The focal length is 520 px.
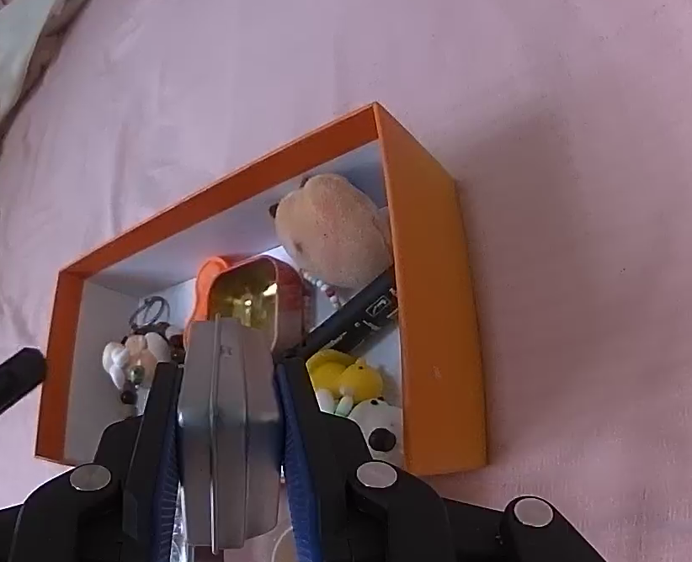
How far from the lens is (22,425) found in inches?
15.86

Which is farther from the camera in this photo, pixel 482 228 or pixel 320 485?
pixel 482 228

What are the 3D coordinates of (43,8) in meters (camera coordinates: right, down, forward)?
(-0.527, -0.499, 0.711)

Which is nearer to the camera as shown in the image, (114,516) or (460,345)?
(114,516)

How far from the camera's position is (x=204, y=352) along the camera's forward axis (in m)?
0.11

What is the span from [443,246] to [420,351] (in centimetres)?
5.4

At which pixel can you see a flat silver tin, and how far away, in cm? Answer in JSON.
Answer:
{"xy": [226, 430], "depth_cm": 9.3}

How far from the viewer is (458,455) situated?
0.555ft

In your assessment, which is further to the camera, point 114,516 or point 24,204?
point 24,204

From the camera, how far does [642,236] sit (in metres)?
0.17

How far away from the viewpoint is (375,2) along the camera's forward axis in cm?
30.5

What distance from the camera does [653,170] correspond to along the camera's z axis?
0.18 metres

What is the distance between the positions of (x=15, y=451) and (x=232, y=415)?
439mm

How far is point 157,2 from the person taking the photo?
54.2cm

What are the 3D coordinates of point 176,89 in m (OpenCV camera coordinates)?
(-0.155, -0.181, 0.438)

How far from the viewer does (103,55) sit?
60.1 cm

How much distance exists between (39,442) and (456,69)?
12.77 inches
